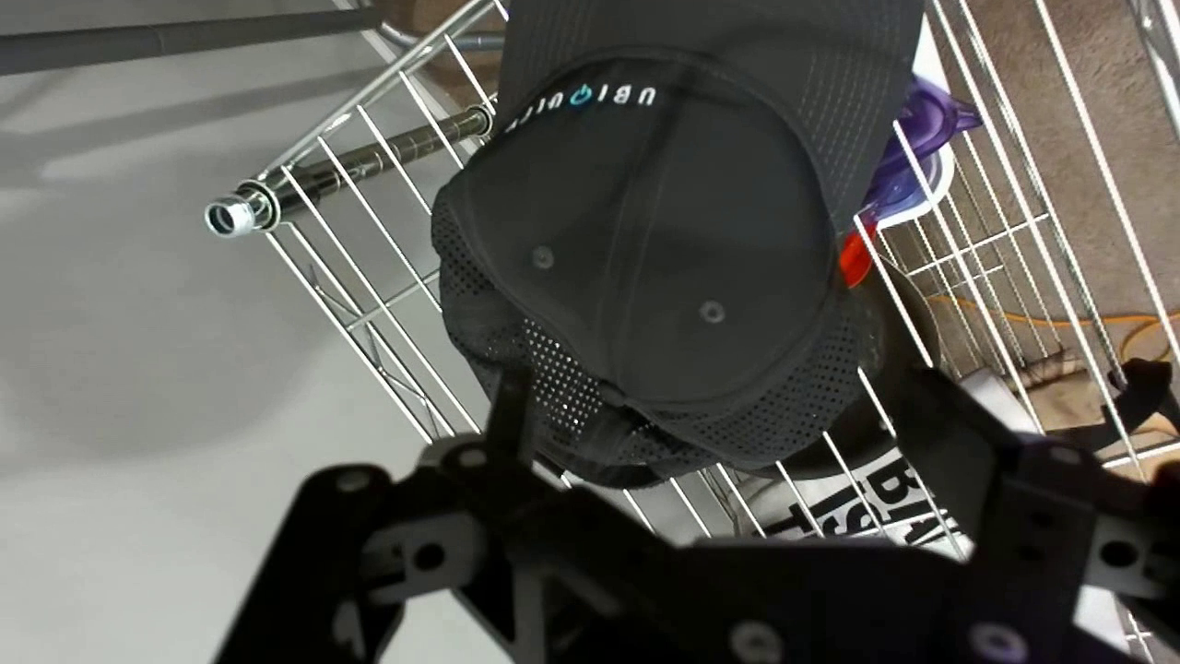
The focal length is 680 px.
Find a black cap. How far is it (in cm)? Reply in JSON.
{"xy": [645, 213], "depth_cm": 22.9}
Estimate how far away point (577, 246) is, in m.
0.239
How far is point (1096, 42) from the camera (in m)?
1.093
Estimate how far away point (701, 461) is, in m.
0.322
